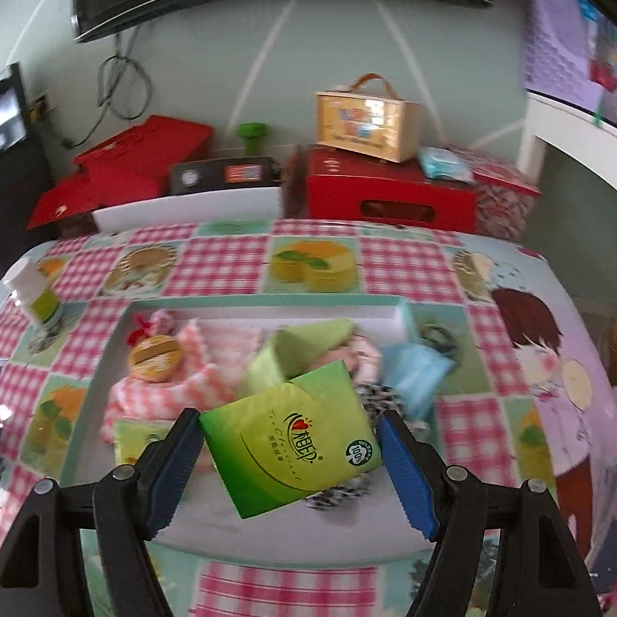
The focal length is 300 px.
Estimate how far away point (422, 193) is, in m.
0.46
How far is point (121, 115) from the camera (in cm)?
57.6
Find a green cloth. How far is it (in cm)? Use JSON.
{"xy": [290, 348], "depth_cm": 23.9}
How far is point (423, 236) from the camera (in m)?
0.40
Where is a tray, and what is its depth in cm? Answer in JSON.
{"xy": [369, 530], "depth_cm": 17.1}
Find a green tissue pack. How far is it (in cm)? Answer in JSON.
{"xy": [285, 443], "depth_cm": 10.7}
